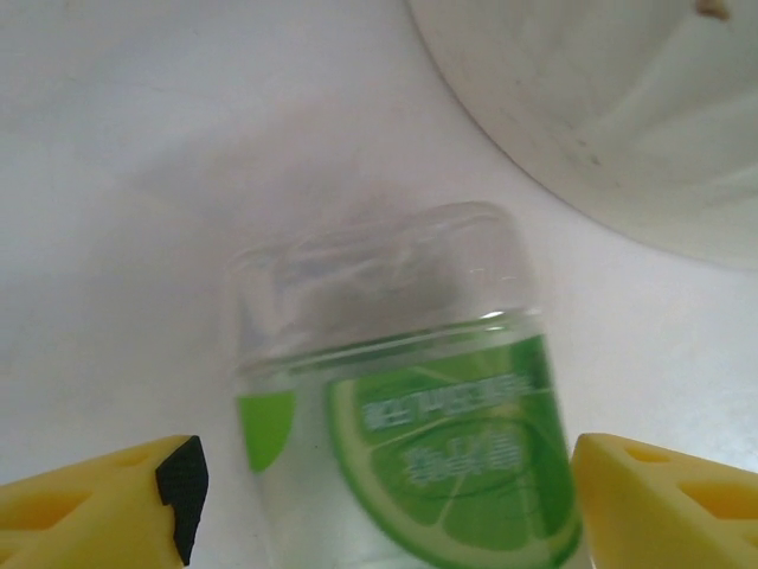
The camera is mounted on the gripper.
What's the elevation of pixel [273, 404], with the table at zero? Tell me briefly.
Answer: It's 52mm up.
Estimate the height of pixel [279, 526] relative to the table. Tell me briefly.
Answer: Its height is 54mm.
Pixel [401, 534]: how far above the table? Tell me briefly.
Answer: Its height is 56mm.
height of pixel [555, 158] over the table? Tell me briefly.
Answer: It's 0mm up.
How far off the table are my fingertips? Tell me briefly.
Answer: The tips are 32mm up.
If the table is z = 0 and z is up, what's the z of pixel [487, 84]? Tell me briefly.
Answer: It's 0mm up.
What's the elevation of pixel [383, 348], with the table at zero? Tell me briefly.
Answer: Its height is 55mm.
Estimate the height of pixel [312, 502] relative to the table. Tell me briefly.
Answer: It's 55mm up.
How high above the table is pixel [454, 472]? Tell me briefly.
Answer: Its height is 56mm.
